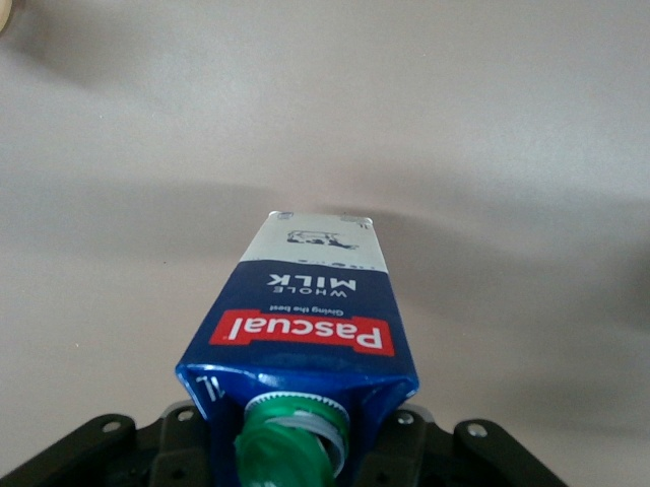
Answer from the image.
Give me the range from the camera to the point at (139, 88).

That's 38.9 cm.

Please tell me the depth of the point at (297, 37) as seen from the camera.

Somewhere near 37.7 cm.

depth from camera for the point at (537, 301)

Around 45.6 cm.

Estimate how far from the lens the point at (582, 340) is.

Around 47.1 cm.

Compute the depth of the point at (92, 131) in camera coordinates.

Estimated at 39.9 cm.

